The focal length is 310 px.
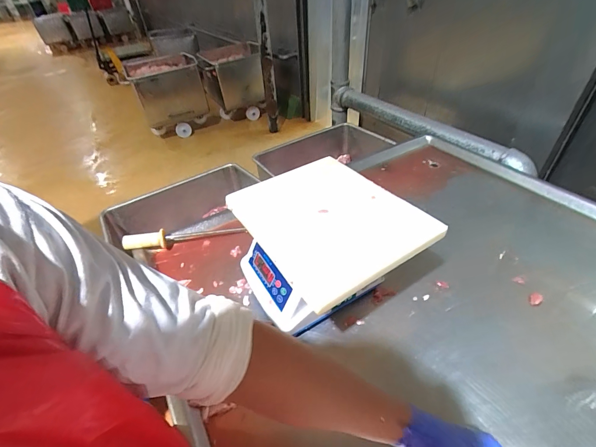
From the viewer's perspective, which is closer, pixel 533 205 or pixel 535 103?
pixel 533 205

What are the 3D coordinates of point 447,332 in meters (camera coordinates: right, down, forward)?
(0.299, 0.217, 0.610)

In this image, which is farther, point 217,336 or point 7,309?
point 217,336

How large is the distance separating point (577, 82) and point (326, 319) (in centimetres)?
156.5

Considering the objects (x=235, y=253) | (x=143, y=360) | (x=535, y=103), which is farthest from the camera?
(x=535, y=103)

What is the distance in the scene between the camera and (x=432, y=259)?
73.7 cm

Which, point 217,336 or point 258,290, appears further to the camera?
point 258,290

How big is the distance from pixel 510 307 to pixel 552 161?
4.309 feet

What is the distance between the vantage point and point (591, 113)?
4.721 feet

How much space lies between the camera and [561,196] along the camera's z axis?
876mm

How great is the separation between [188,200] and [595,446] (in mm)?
1648

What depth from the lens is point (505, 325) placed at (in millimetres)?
618

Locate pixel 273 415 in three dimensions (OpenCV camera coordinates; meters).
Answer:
(-0.026, 0.204, 0.326)

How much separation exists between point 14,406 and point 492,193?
1056mm

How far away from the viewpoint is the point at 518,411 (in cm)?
49.7

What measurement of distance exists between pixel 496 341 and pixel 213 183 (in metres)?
1.368

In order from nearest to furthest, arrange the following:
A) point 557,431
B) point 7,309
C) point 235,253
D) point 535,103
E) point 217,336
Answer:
point 7,309 → point 217,336 → point 557,431 → point 235,253 → point 535,103

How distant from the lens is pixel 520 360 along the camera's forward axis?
561mm

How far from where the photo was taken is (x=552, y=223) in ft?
2.659

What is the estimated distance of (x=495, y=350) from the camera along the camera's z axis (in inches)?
22.75

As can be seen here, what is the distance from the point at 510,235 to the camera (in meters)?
0.774

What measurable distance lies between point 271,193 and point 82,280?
497 mm

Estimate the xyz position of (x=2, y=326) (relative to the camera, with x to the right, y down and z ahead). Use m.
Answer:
(-0.160, 0.056, 0.166)
